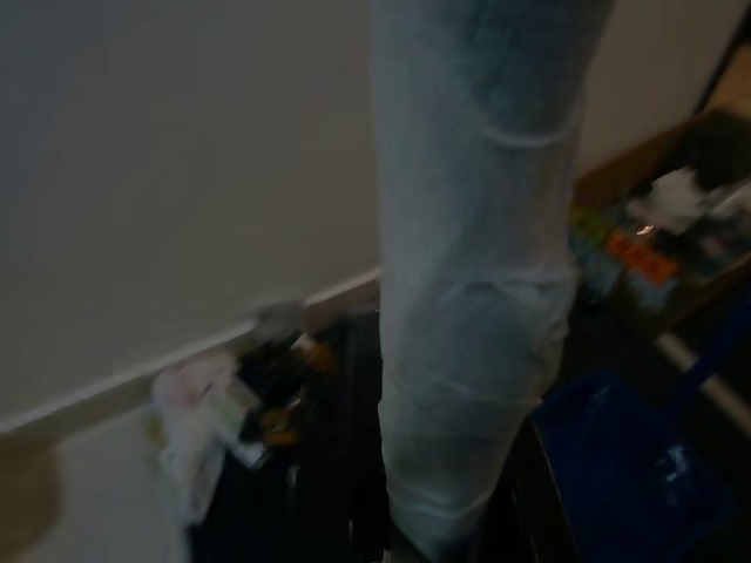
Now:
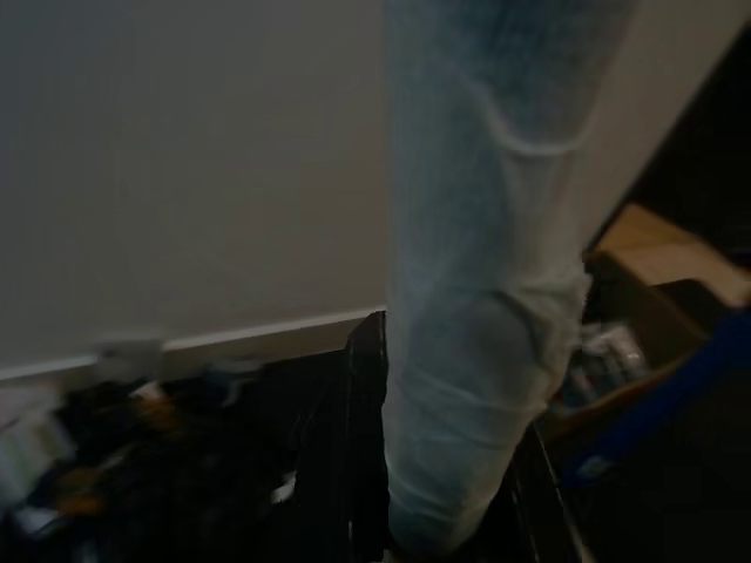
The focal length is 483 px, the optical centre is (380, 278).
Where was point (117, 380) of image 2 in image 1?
[276, 339]
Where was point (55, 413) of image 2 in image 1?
[236, 374]
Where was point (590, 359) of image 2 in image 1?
[719, 225]
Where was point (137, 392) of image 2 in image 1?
[295, 345]
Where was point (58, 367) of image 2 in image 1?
[227, 337]
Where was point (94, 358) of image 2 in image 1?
[254, 324]
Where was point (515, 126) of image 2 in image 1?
on the gripper
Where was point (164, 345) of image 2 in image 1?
[306, 301]
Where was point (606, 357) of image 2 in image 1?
[736, 219]
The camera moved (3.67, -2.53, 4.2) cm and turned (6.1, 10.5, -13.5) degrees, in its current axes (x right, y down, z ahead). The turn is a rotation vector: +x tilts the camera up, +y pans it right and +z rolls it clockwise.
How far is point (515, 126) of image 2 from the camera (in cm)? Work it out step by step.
Same point in image 1: it moves with the camera, so can't triangulate
Depth ≈ 4.5 cm
